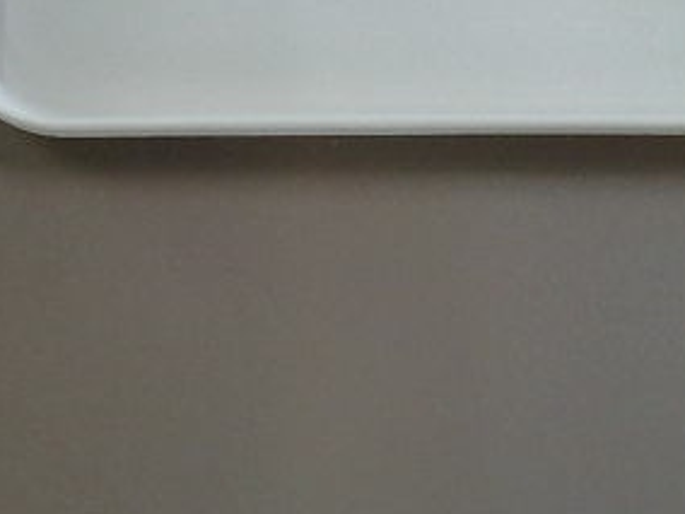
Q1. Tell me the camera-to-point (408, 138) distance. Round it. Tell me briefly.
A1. Around 12 inches.

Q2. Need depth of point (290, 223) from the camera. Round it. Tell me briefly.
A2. Roughly 11 inches.

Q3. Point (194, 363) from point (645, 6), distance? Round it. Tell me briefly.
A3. Straight line: 6 inches.

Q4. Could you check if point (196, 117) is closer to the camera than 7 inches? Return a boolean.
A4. false

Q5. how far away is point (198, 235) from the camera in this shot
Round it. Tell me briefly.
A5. 11 inches, roughly.

